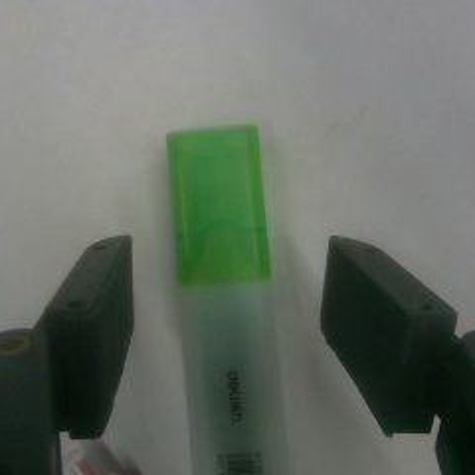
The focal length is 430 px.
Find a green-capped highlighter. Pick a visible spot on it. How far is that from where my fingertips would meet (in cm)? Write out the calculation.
Where the fingertips would meet: at (223, 262), depth: about 11.2 cm
Green-capped highlighter: at (222, 297), depth: about 10.7 cm
Ahead = object depth - fingertip depth = 10.7 - 11.2 = -0.5 cm
Right of the fingertips: about -0.1 cm
Down from the fingertips: about 0.8 cm
Straight-line distance = sqrt(ahead^2 + right^2 + down^2) = sqrt((-0.5)^2 + (-0.1)^2 + 0.8^2) = 0.9 cm
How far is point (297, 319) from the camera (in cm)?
12.2
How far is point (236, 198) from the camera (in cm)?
10.8
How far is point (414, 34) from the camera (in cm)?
12.4
